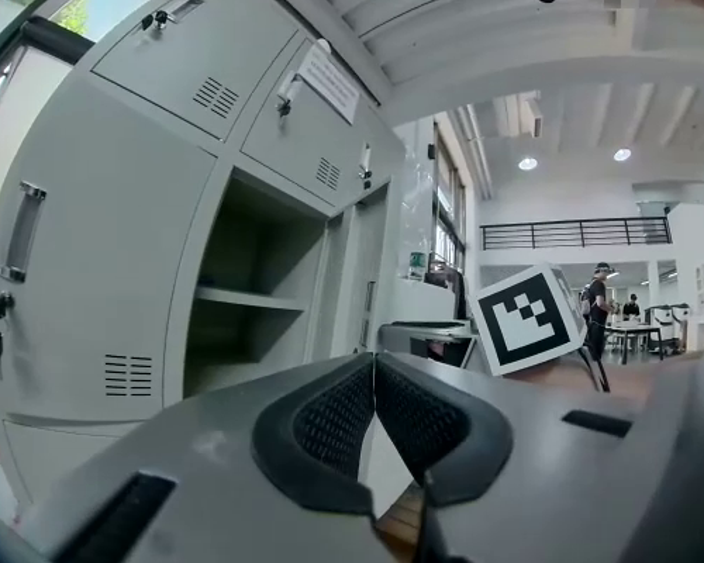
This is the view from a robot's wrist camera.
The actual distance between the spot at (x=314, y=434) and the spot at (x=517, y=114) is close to 225 in.
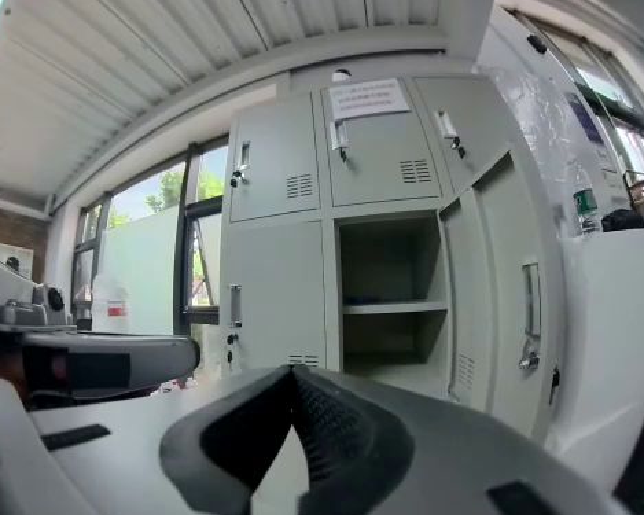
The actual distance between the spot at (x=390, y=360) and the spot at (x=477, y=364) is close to 16 in.
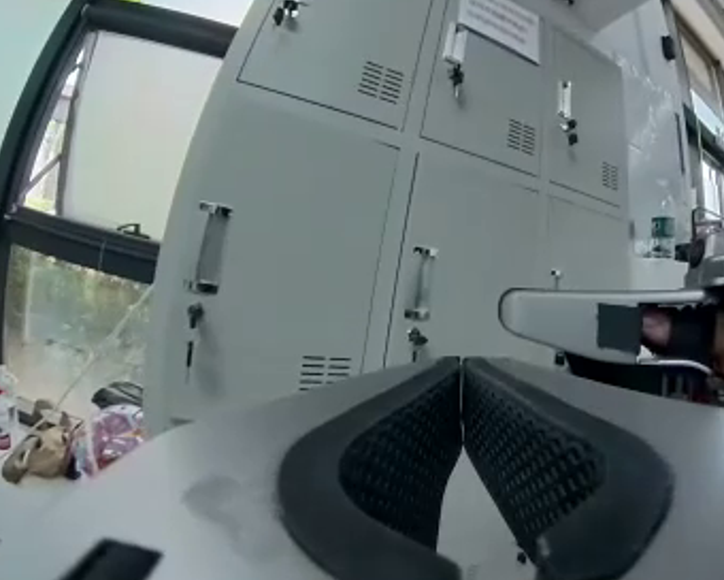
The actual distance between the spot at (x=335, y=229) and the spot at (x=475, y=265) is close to 9 in.
